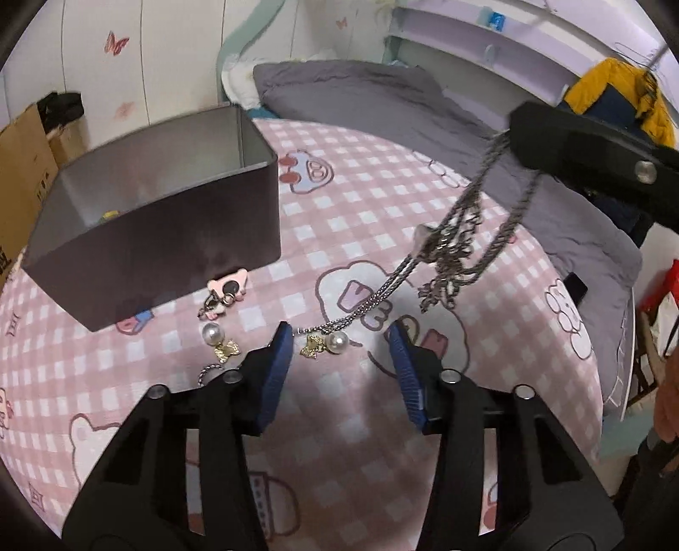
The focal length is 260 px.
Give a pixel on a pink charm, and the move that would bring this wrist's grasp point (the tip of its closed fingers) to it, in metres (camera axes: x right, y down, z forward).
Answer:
[226, 290], offset (-0.061, -0.019, -0.001)

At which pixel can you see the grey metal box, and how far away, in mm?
(161, 211), 86 mm

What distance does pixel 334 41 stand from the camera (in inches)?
44.85

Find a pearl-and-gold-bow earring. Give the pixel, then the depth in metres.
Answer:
[326, 341], 0.127 metres

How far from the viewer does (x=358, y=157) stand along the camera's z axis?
0.791 feet

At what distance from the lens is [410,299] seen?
150 millimetres

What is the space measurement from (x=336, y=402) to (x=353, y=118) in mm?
860

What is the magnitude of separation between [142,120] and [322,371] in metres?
1.38

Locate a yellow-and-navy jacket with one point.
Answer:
[615, 93]

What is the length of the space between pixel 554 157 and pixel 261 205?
0.11 m

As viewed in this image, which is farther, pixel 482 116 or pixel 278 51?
pixel 482 116

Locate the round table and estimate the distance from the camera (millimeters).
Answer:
(339, 444), 97 millimeters

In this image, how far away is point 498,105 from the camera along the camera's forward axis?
1.08 metres

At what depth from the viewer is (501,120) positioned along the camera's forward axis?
1.11m

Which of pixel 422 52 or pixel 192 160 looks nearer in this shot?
pixel 192 160

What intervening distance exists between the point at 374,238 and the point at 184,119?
0.15 m

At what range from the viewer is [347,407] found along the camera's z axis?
10.8cm

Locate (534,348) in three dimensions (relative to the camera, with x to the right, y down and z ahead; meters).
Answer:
(0.133, 0.060, 0.138)

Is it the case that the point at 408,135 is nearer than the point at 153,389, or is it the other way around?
the point at 153,389

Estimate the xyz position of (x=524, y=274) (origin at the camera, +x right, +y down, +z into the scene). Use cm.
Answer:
(15.2, 1.1, 17.9)

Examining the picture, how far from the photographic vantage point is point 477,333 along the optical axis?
141 mm

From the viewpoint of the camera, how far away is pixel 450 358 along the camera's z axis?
0.13 metres
